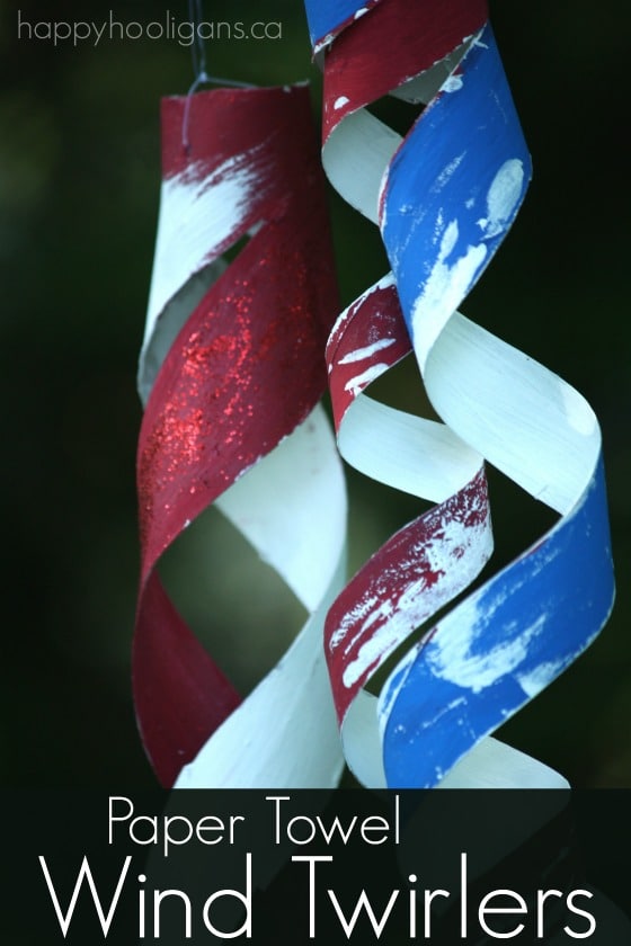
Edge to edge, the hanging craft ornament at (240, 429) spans 5 centimetres.
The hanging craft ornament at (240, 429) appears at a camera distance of 54 centimetres.
